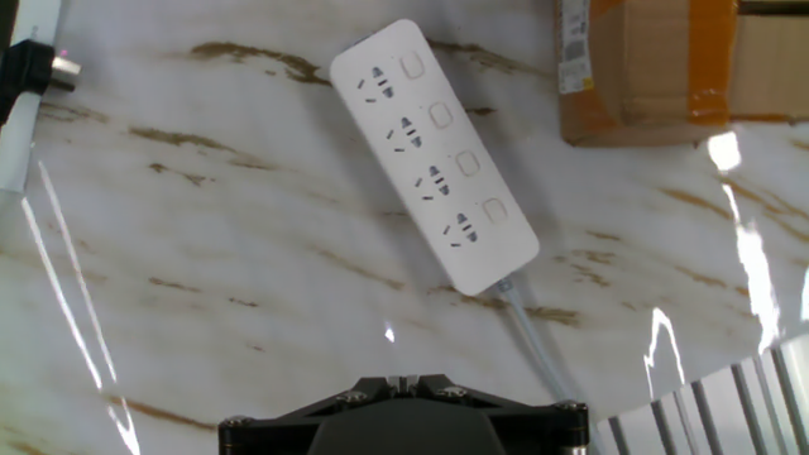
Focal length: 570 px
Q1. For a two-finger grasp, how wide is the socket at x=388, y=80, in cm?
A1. Around 7.3 cm across.

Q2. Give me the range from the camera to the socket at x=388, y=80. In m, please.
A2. 0.421 m from the camera.

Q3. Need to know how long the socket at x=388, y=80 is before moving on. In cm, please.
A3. I'd guess 20.6 cm.

